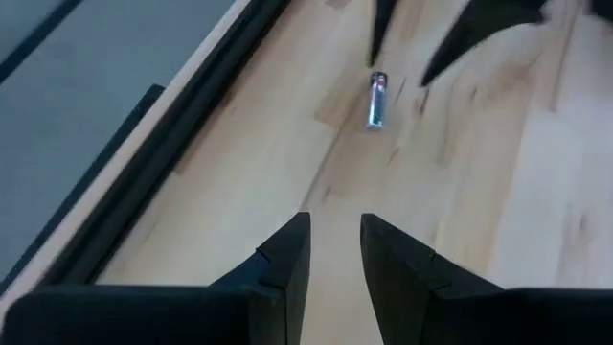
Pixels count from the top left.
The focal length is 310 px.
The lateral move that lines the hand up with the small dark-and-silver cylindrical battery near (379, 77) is 47 mm right.
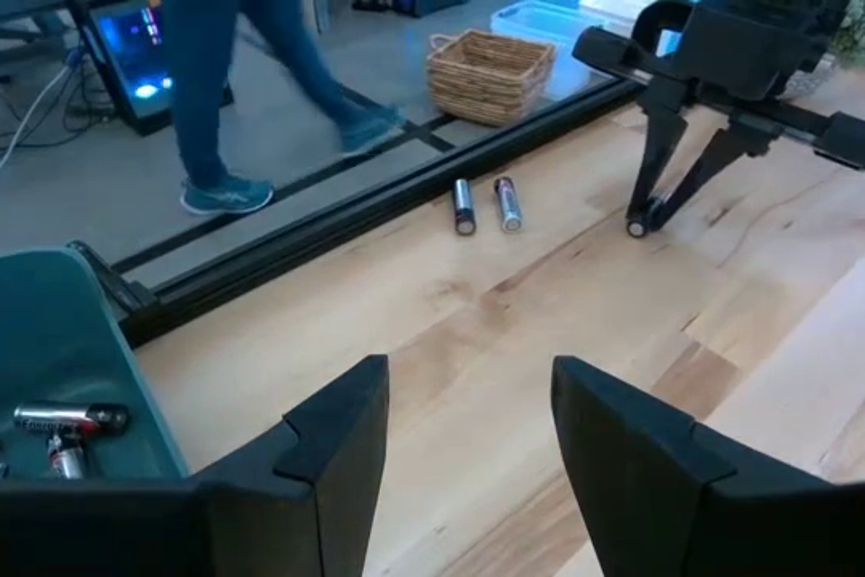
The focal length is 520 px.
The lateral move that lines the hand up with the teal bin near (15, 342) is 201 mm left.
